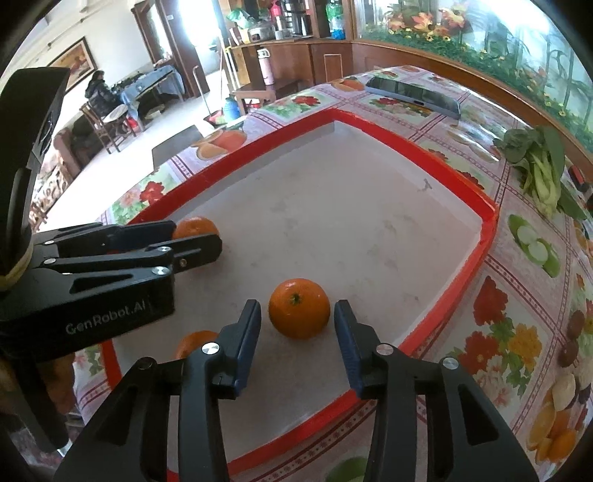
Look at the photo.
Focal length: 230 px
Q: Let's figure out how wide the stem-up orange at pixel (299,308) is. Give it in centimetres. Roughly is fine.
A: 3 cm
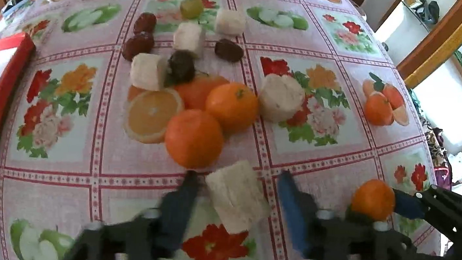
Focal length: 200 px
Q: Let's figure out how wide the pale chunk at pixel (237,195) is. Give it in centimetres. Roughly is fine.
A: 3 cm
